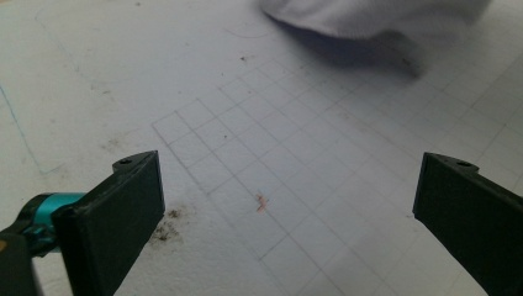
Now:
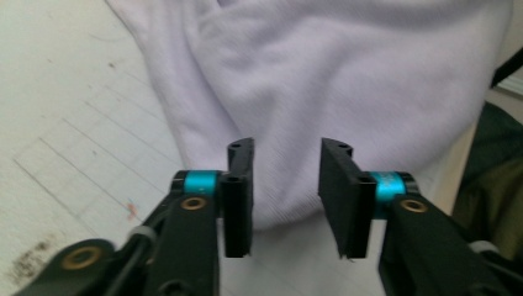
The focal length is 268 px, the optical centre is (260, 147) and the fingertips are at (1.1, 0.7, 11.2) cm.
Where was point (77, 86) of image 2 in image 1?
[211, 72]
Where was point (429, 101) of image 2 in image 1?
out of view
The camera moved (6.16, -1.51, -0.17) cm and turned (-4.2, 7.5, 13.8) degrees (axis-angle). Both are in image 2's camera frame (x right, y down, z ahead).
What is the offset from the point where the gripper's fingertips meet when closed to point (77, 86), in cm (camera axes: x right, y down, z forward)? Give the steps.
Same point in image 1: (211, 72)
Lens distortion: small
Without the rotation = (211, 72) rotated by (4.2, -7.5, -13.8) degrees = (152, 66)
Disparity in x = 152 - 77 = 75 px
Pixels from centre = 152 - 260 = -108 px
Depth = (focal length · move right - pixels from centre · move ahead) / disparity = (268 · 6.16 - (-108) · (-0.17)) / 75 = (1650.88 - 18.36) / 75 = 1632.52 / 75 = 21.8 cm
Right of the camera ≈ -15.1 cm
Down from the camera ≈ -5.0 cm
Offset = (right, down, depth) - fingertips = (-15.1, -5.0, 21.8) - (1.1, 0.7, 11.2) = (-16.2, -5.7, 10.6) cm
Between the fingers? no
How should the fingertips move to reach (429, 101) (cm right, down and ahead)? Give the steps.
Same point in image 1: out of view, so can't triangulate
Estimated depth ≈ 16.9 cm
Right of the camera = (x - centre x) · depth / focal length = (429 - 260) · 16.9 / 268 = 10.7 cm
Down from the camera = (y - centre y) · depth / focal length = (101 - 147) · 16.9 / 268 = -2.9 cm
Offset = (right, down, depth) - fingertips = (10.7, -2.9, 16.9) - (1.1, 0.7, 11.2) = (9.6, -3.6, 5.7) cm
Between the fingers? no
